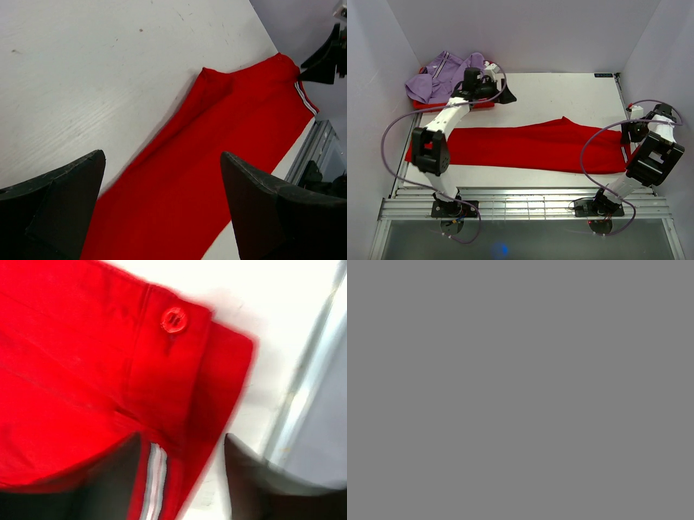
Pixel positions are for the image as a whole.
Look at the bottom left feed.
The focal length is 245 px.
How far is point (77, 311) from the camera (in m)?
0.17
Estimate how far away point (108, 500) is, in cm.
9.1
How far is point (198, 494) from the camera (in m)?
0.24
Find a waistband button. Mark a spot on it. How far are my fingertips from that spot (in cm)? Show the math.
Where the fingertips would meet: at (181, 438), depth ≈ 14.9 cm
Waistband button: at (173, 320), depth ≈ 15.9 cm
Forward = object depth − fingertip depth = 15.9 − 14.9 = 1.0 cm
Right of the fingertips ≈ -0.5 cm
Down from the fingertips ≈ -7.6 cm
Total distance = √(forward² + right² + down²) = √(1.0² + (-0.5)² + (-7.6)²) = 7.7 cm
